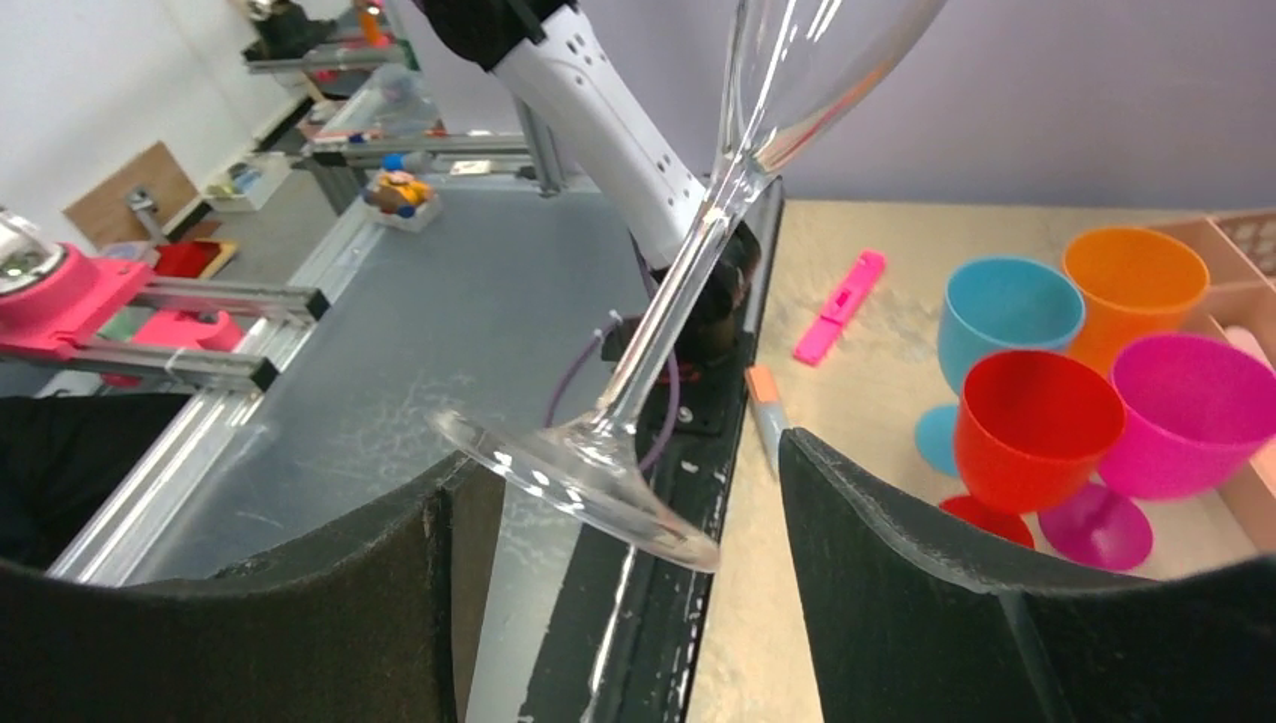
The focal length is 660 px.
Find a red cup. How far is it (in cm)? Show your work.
Position in the image: (1043, 410)
Edge pixels: (1022, 513), (1054, 353)
Span in the image = sqrt((1054 - 1022)^2 + (513 - 353)^2) = 163 px
Real span ≈ 9.8 cm
Distance from the camera = focal length * real span / span in the image = 660 * 9.8 / 163 = 39.7 cm
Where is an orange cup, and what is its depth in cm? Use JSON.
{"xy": [1136, 271], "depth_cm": 45.8}
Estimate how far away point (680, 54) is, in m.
0.735
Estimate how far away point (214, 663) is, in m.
0.053
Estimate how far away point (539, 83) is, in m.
0.457
